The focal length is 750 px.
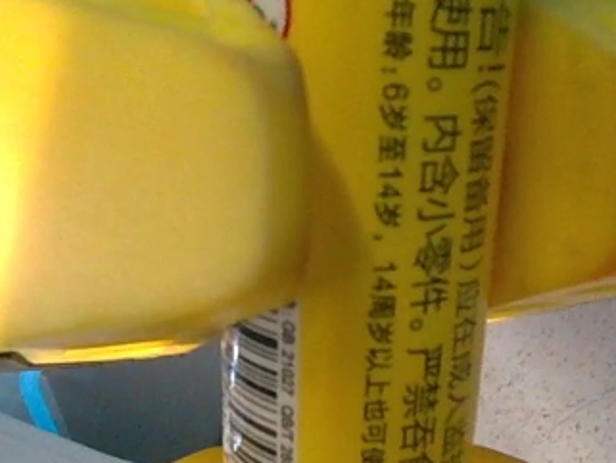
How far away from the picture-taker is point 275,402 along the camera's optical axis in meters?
0.07

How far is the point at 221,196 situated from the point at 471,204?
0.02 meters

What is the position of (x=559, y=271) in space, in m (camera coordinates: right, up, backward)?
(0.020, -0.003, -0.060)

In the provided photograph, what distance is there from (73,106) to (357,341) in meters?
0.03

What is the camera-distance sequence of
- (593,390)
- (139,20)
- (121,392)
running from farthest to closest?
(121,392) → (593,390) → (139,20)

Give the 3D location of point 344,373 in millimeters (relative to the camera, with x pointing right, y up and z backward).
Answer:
(3, -12, -61)

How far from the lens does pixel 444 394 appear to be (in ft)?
0.21

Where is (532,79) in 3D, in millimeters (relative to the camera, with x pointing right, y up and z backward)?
(18, 12, -60)

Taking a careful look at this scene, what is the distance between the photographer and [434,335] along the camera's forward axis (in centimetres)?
6.2

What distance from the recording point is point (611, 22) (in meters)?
0.06

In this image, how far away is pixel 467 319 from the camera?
0.06 metres

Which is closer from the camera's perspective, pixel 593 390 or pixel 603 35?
pixel 603 35

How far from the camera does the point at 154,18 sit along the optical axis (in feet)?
0.15

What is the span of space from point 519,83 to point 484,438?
47.8cm

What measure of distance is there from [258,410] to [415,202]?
24 mm

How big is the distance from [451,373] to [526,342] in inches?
18.65

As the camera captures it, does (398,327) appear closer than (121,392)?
Yes

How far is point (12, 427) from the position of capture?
465 millimetres

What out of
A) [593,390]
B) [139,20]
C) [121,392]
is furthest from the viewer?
[121,392]

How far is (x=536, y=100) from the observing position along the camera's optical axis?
0.196ft

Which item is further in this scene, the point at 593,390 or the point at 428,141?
the point at 593,390

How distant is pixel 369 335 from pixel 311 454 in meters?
0.01

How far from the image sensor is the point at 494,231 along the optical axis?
0.06m
